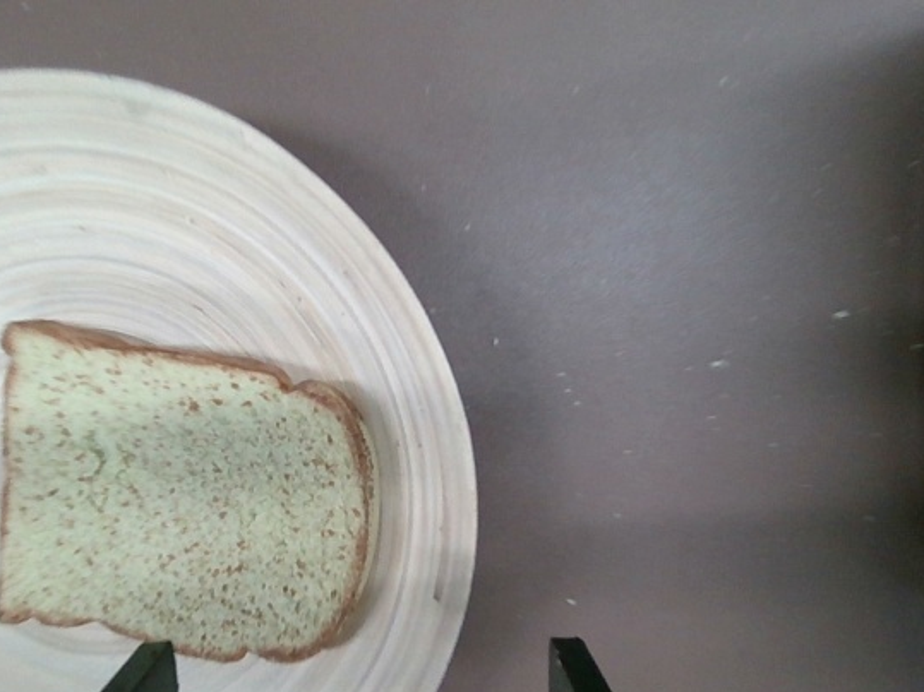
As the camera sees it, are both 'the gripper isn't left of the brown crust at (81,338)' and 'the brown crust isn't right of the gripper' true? yes
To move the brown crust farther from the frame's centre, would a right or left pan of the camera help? right
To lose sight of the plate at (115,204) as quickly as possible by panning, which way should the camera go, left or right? right
